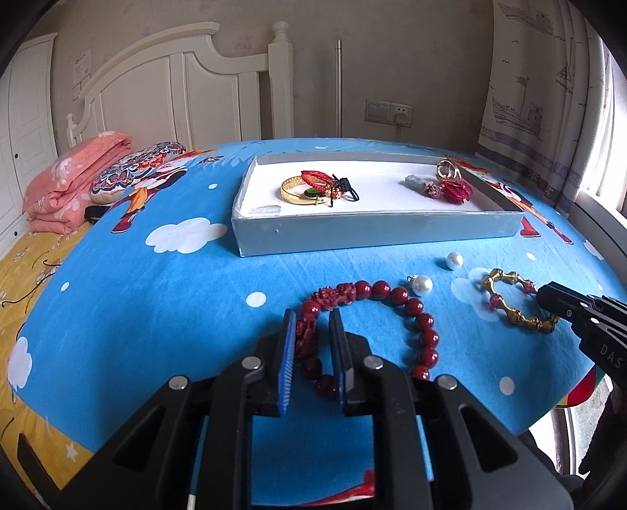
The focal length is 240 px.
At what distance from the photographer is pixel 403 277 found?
0.163 m

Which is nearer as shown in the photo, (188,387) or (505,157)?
(188,387)

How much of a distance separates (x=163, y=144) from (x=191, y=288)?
0.791 metres

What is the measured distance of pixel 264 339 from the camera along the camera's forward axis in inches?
3.69

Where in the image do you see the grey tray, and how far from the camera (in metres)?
(372, 231), 0.179 metres

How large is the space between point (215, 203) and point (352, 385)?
0.818ft

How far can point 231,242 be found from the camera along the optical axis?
197 millimetres

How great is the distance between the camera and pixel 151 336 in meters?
0.122

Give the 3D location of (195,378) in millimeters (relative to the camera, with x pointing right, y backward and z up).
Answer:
(-61, -104, -63)

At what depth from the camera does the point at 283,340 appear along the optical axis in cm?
9.0

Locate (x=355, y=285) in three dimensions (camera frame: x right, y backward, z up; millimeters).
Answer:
(27, -148, -17)

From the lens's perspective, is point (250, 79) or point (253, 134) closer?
point (250, 79)

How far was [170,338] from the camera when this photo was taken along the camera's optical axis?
0.123 meters

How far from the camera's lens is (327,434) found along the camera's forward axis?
0.086m

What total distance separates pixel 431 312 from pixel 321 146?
413 mm

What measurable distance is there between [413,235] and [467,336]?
95mm

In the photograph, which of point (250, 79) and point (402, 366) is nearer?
point (402, 366)

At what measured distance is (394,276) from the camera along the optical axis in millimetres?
164
